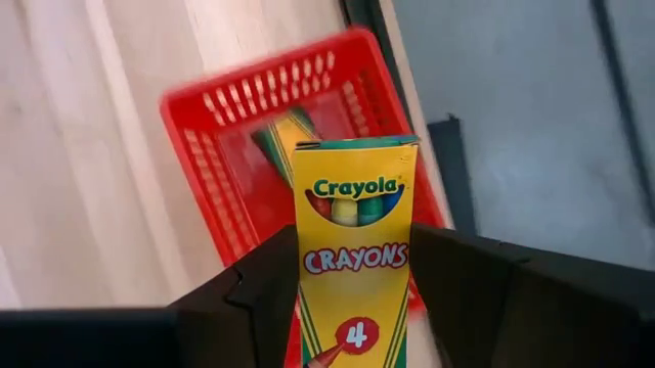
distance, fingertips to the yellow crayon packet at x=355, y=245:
1.0 cm
